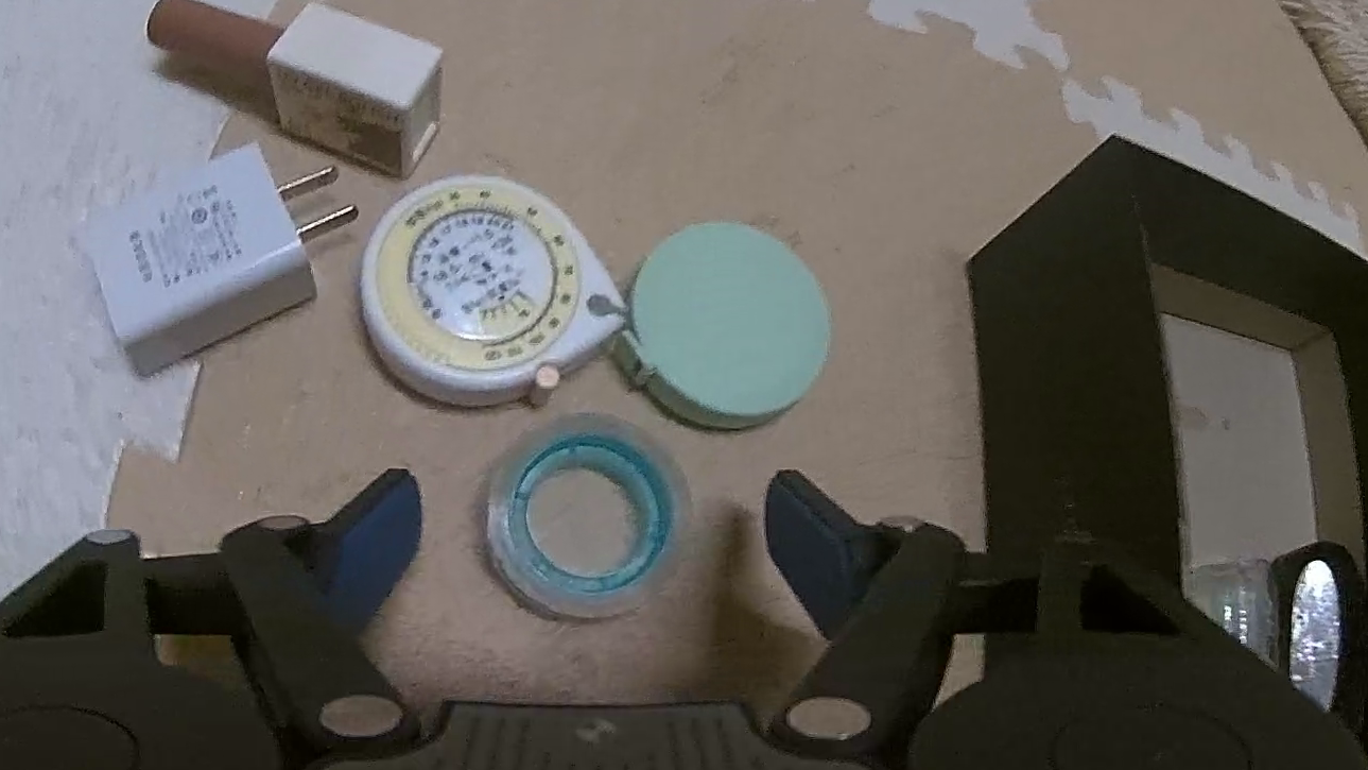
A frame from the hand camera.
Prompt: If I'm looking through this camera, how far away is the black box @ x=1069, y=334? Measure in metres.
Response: 0.168 metres

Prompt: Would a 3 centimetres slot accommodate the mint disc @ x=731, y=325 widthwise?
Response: no

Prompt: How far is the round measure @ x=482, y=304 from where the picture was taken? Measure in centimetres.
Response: 16.8 centimetres

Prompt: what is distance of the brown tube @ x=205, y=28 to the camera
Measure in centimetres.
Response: 17.8 centimetres

